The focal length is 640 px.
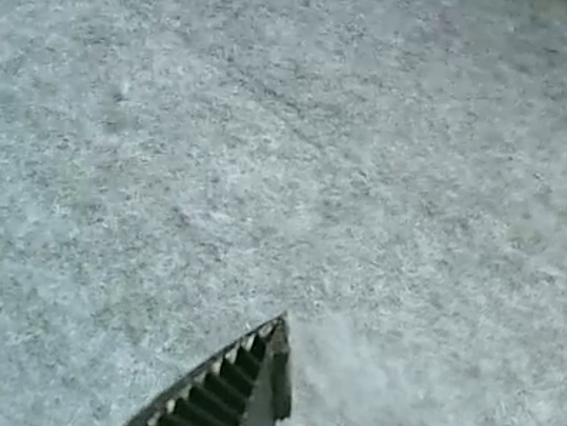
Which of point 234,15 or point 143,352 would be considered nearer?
point 143,352

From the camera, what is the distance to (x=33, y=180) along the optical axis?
0.687 feet

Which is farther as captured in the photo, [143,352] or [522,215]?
[522,215]

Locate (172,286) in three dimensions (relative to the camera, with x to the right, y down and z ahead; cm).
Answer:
(-3.4, 2.2, 19.8)

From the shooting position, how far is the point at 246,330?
194 millimetres

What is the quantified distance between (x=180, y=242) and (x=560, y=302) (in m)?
0.13

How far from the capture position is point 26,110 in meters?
0.22

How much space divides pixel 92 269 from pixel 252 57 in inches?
4.02

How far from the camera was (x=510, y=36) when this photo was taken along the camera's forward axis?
0.28m

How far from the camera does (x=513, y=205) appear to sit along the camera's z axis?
0.23 m

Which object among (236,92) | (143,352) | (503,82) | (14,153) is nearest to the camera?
(143,352)

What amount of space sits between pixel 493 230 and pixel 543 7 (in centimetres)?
12.7

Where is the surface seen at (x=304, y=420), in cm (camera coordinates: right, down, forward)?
(0.6, 6.0, 18.4)

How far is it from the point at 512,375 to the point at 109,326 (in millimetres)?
125

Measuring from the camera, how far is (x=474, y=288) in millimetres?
213

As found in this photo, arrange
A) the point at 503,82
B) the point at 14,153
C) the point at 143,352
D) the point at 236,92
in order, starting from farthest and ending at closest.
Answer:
the point at 503,82 → the point at 236,92 → the point at 14,153 → the point at 143,352

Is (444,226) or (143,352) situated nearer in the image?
(143,352)

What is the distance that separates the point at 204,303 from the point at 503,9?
0.629ft

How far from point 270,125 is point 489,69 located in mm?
99

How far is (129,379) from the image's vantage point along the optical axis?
0.599 ft

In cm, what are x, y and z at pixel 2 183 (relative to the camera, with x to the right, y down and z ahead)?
(-8.7, -0.9, 20.7)

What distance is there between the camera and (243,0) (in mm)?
262

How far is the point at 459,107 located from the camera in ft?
0.83
